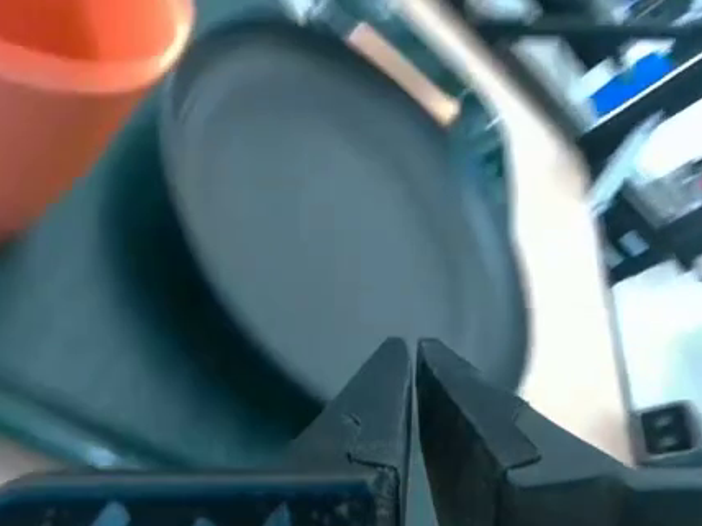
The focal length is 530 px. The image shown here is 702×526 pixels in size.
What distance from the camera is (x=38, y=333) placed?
0.549 feet

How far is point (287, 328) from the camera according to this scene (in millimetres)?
229

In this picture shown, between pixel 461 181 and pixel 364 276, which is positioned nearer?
pixel 364 276

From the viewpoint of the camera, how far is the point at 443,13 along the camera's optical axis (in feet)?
2.005

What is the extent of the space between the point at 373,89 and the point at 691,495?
1.084 ft

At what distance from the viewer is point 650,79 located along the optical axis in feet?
2.487

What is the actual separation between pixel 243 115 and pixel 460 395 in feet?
0.718

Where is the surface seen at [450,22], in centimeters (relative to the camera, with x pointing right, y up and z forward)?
(11.5, 28.0, 61.4)

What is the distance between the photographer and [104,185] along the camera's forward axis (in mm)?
201

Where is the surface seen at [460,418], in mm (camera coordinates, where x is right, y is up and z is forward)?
(15, -21, 71)

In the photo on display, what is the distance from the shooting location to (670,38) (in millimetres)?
669

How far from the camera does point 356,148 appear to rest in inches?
12.37

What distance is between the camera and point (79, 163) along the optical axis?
0.468ft

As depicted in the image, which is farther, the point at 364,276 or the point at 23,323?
the point at 364,276

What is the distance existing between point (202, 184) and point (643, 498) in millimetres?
218

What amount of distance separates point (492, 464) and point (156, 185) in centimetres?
19.1

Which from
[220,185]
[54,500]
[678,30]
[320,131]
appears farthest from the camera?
[678,30]

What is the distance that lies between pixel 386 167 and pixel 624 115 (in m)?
0.553

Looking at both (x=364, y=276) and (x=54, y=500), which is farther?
(x=364, y=276)

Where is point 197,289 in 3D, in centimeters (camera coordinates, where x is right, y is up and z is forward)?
(-6.0, -1.0, 20.8)

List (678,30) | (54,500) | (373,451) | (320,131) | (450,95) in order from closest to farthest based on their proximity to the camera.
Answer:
1. (54,500)
2. (373,451)
3. (320,131)
4. (450,95)
5. (678,30)

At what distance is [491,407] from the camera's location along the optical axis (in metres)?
0.073

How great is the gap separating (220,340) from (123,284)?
4.1 centimetres
